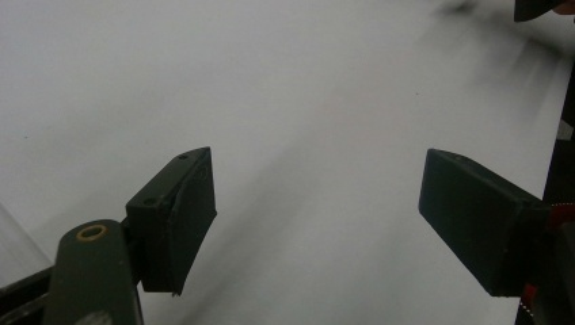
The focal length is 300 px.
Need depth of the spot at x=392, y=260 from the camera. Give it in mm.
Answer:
159 millimetres.
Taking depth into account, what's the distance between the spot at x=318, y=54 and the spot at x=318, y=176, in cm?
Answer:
10 centimetres.
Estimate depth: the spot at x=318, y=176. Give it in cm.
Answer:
17 centimetres.
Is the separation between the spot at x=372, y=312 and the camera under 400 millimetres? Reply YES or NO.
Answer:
YES.
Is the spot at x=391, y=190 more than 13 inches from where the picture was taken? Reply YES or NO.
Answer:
NO.
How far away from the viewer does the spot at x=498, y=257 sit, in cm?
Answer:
7 centimetres.
